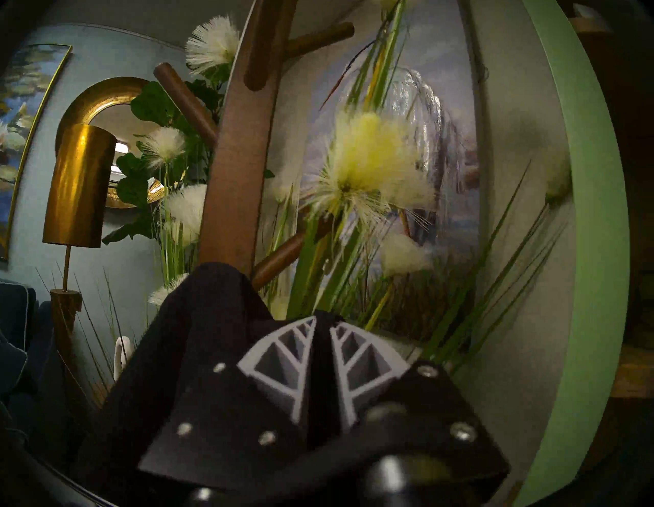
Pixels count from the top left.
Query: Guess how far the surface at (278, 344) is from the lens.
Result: 91 mm.
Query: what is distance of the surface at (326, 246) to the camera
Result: 332 mm.
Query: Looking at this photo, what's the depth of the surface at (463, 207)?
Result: 511 mm.
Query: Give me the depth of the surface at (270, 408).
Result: 61 mm.
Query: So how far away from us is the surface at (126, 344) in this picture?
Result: 481 mm.
